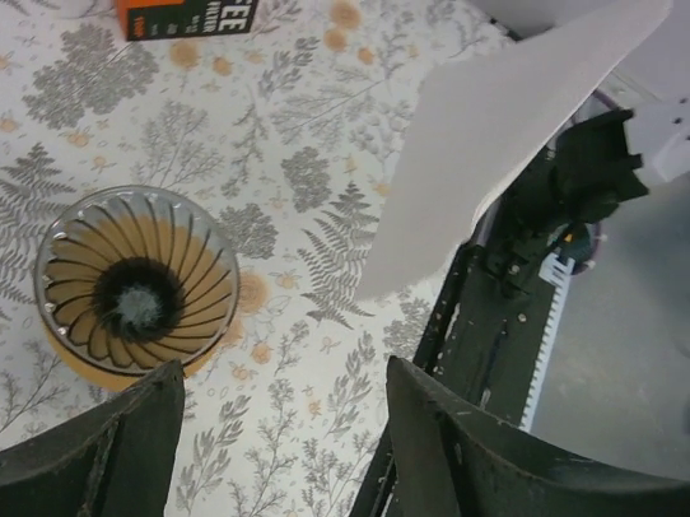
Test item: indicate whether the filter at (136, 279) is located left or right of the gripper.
Left
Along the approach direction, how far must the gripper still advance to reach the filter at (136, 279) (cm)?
15.2 centimeters
